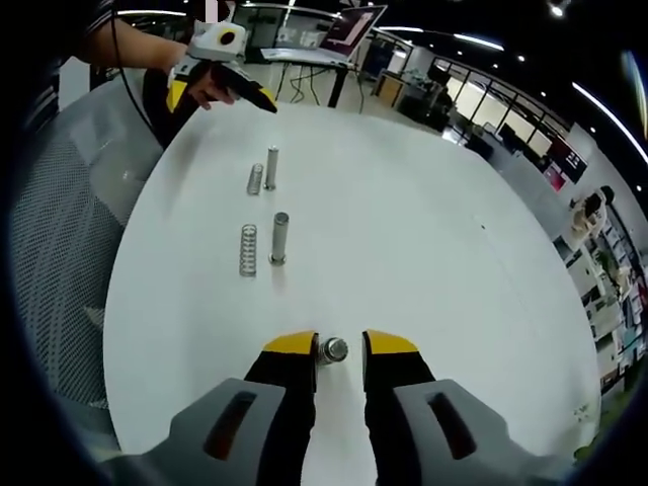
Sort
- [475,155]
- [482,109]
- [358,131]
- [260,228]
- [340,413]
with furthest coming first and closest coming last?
[482,109], [475,155], [358,131], [260,228], [340,413]

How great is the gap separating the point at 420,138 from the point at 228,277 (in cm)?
71.2

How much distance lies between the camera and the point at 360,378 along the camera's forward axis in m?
0.149

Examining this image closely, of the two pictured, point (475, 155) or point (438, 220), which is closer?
point (438, 220)

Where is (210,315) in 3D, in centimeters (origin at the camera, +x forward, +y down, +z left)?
(14.9, 6.2, 10.1)

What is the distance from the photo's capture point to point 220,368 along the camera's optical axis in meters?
0.125

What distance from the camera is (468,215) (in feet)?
1.249

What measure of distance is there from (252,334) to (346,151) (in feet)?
1.175

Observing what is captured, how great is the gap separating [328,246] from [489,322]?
9.45 inches

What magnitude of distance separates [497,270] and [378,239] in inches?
9.59

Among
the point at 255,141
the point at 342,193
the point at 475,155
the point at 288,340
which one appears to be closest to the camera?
the point at 288,340

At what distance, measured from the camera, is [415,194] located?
1.174 ft

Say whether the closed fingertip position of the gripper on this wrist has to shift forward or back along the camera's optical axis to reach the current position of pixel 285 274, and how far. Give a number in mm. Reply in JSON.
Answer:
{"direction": "forward", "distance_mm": 69}

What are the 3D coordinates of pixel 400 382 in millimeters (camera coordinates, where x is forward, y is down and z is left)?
(62, 51, -24)

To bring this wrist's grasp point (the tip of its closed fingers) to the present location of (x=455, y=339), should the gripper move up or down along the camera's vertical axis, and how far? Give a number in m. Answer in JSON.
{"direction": "down", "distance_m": 0.048}

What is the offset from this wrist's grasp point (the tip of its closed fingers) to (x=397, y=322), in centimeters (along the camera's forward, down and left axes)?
(6.6, 1.8, -5.9)

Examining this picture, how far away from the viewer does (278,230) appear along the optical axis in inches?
6.52

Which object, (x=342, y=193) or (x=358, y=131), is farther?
(x=358, y=131)

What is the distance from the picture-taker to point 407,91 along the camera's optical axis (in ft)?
12.257

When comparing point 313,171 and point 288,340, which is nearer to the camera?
point 288,340

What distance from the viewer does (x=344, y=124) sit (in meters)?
0.504

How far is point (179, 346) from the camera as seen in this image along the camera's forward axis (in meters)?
0.123

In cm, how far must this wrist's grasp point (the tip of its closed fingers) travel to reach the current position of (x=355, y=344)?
5.3

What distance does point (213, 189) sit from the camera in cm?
23.9

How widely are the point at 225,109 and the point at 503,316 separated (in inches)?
28.18

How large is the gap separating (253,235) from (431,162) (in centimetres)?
49.7

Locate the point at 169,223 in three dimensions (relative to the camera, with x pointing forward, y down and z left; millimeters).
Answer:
(190, -20, 183)
